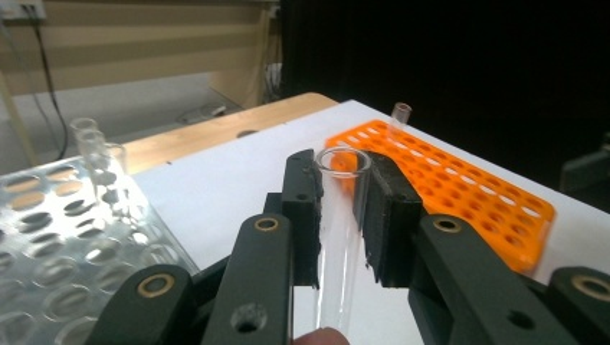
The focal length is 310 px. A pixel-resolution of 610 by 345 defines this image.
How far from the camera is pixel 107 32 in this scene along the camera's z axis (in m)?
1.27

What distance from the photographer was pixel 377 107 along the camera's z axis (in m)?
1.34

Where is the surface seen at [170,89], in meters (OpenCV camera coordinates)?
(-0.962, -0.594, 2.231)

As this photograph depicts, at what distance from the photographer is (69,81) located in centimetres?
126.2

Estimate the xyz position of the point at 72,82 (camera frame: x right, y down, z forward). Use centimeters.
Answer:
(-95.4, -37.0, 127.2)

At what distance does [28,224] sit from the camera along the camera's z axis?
7.50 inches

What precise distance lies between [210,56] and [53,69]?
2.250 ft

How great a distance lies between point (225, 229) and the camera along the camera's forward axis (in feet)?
1.01

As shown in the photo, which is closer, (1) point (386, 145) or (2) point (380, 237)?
(2) point (380, 237)

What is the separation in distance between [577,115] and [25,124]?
75.25 inches

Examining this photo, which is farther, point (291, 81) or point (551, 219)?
point (291, 81)

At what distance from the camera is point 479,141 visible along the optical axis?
1.04 meters

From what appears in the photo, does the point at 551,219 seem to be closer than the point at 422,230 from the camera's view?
No

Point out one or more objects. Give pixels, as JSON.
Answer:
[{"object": "clear glass tube", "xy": [341, 237]}]

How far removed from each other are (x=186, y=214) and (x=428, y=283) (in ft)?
0.93

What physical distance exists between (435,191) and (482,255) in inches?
11.20

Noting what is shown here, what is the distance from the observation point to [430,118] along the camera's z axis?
1158mm

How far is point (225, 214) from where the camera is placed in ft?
1.07
